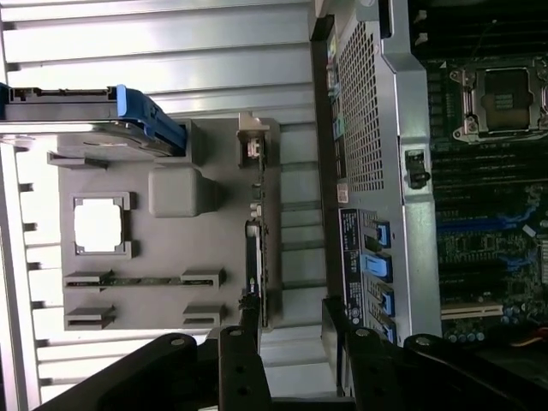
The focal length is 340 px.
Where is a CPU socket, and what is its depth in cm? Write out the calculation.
Position in the image: (505, 98)
Endpoints: (498, 65), (502, 139)
Size in pixels = √((502 − 498)² + (139 − 65)²) = 74 px
True size ≈ 7.0 cm
Depth = focal length × true size / size in pixels = 340 × 7.0 / 74 = 32.2 cm
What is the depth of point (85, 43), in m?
0.333
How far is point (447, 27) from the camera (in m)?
0.312
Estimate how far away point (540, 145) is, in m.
0.320
